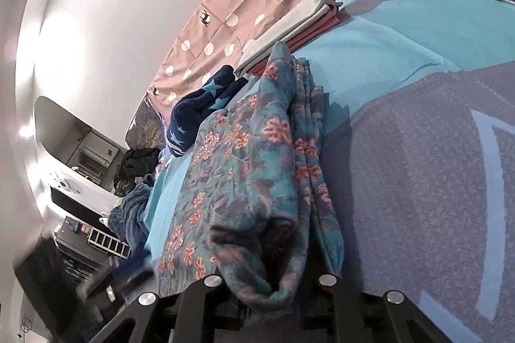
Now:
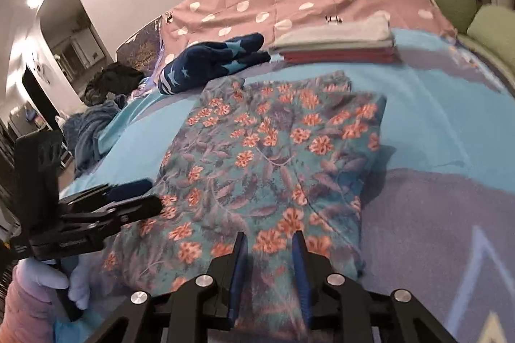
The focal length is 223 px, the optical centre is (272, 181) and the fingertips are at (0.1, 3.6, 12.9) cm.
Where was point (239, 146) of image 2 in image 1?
[229, 163]
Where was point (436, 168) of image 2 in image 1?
[405, 81]
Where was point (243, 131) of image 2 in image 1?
[233, 149]
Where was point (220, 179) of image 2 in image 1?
[217, 194]
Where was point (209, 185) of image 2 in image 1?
[209, 203]
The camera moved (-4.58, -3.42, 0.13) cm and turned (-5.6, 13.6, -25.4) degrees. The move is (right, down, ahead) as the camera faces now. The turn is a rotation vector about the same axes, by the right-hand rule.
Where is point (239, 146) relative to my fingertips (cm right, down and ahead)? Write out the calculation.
Same point in image 1: (229, 163)
Lens distortion: small
With the camera's turn undone = (229, 163) rotated by (5.6, -13.6, 25.4) degrees = (189, 109)
Disparity in x = 189 - 239 = -50 px
Pixels from centre = 189 - 272 = -83 px
Depth = (focal length * move right - pixels from centre * move ahead) / disparity = (223 * (-4.58) - (-83) * 0.13) / (-50) = (-1021.34 - (-10.79)) / (-50) = -1010.55 / (-50) = 20.2 cm
Right of the camera = (x - centre x) * depth / focal length = (239 - 272) * 20.2 / 223 = -3.0 cm
Down from the camera = (y - centre y) * depth / focal length = (146 - 181) * 20.2 / 223 = -3.2 cm
Offset = (right, down, depth) - fingertips = (-3.0, -3.2, 20.2) - (0.1, 3.6, 12.9) = (-3.1, -6.8, 7.3) cm
Between the fingers? no
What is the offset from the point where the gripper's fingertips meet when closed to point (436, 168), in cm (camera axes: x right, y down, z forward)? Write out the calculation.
Same point in image 1: (405, 81)
Lens distortion: too large to triangulate
Depth: about 15.1 cm
Right of the camera: about 14.0 cm
Down from the camera: about -1.2 cm
Offset = (right, down, depth) - fingertips = (14.0, -1.2, 15.1) - (0.1, 3.6, 12.9) = (13.9, -4.8, 2.2) cm
Between the fingers? no
